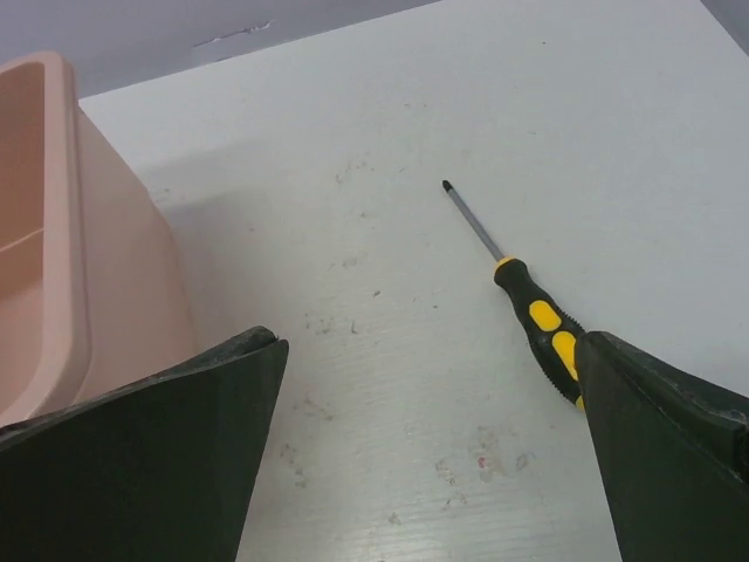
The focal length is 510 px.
1. Camera distance of the salmon-pink bin @ (67, 309)?
About 0.183 metres from the camera.
2. so is the salmon-pink bin @ (67, 309) left of the tool tip or what
Yes.
3. Relative to the gripper, how far over to the left or right is the screwdriver @ (552, 330)?
Should be 0.063 metres right.
